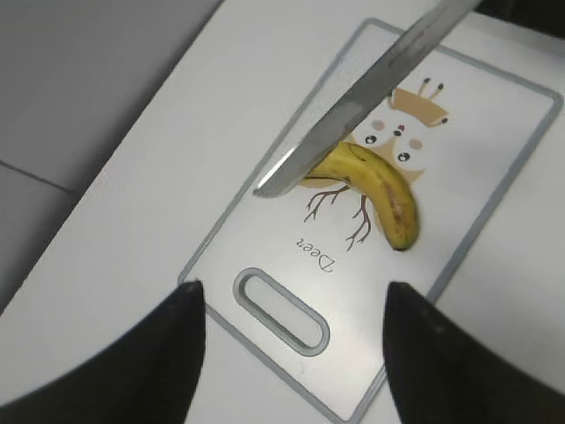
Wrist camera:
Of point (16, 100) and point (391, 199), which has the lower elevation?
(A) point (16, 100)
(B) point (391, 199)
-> B
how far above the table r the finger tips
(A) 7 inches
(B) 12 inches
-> B
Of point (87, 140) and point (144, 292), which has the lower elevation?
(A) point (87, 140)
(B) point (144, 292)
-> B
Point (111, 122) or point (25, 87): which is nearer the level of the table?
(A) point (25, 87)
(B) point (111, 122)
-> B
